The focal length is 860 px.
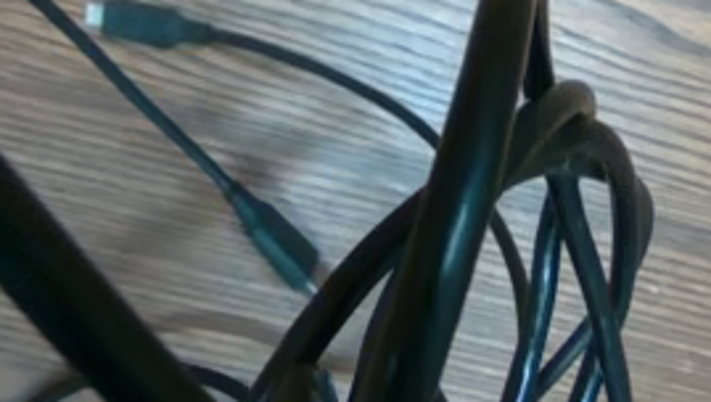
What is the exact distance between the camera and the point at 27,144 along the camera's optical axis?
265mm

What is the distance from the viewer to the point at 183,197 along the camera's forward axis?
272 millimetres

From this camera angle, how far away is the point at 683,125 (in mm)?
290

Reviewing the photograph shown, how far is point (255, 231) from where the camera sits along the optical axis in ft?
0.897

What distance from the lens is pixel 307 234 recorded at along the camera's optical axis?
10.90 inches

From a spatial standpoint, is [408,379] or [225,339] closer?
[408,379]

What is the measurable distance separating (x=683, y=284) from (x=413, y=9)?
13.0 centimetres

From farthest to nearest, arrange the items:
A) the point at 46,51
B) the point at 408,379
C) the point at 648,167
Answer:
the point at 648,167 > the point at 46,51 > the point at 408,379

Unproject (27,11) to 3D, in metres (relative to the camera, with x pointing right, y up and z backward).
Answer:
(-0.101, 0.059, -0.263)

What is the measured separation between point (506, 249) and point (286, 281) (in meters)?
0.072

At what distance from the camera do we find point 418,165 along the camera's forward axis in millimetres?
279

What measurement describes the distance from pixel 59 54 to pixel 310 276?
10.4 cm

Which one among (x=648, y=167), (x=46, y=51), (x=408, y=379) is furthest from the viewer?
(x=648, y=167)

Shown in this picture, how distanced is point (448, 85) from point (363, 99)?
28mm

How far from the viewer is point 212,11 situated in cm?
26.9

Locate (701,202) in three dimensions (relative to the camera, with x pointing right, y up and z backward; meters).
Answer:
(0.118, 0.000, -0.292)

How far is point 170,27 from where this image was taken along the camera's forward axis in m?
0.267

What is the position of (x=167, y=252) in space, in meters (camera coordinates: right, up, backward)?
(-0.058, -0.015, -0.272)

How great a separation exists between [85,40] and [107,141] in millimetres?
32

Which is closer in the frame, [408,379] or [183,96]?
[408,379]

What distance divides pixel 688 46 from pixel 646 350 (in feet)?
0.342

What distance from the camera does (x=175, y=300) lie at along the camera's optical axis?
0.896 ft
